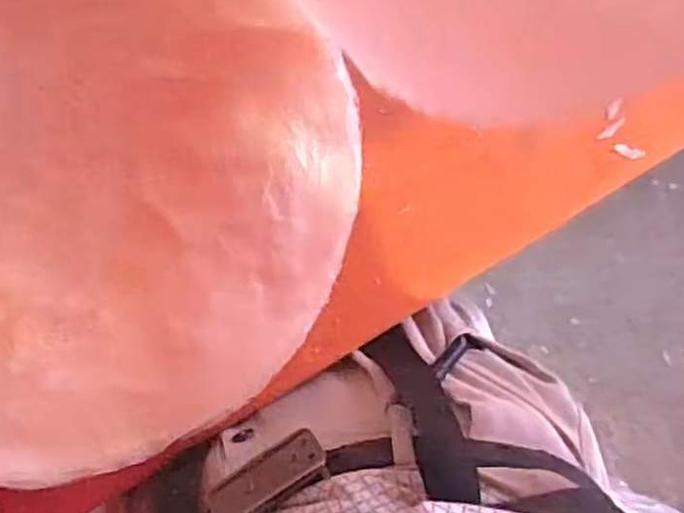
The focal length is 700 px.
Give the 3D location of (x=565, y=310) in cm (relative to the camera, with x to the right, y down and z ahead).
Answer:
(38.4, 9.5, 134.6)

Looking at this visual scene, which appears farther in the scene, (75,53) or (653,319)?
(653,319)

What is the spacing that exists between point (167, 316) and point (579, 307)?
1057 millimetres

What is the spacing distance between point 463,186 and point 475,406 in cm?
13.7

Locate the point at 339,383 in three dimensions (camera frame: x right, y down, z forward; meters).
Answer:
(-0.005, 0.083, 0.469)

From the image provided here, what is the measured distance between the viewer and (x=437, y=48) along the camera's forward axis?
353mm

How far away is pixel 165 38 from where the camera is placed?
402 millimetres

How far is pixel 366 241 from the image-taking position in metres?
0.463

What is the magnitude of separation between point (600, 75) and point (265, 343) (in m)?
0.236

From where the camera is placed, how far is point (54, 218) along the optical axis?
40.6 centimetres

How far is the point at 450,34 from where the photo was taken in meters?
0.347

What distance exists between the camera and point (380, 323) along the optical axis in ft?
1.568

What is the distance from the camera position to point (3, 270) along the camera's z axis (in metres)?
0.395

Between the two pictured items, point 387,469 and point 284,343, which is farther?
point 284,343

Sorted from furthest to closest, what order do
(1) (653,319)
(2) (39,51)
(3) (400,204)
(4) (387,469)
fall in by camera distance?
(1) (653,319) > (3) (400,204) > (2) (39,51) > (4) (387,469)

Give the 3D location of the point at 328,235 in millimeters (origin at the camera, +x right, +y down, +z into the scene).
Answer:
(-11, -13, 433)

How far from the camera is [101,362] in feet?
1.367

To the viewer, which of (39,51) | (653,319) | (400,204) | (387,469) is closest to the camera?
(387,469)

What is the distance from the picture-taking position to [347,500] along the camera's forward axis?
1.118 ft

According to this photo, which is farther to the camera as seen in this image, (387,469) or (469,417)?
(469,417)

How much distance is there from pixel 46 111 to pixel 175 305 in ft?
0.471

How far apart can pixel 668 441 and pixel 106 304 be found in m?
1.221

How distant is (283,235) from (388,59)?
12.3 cm
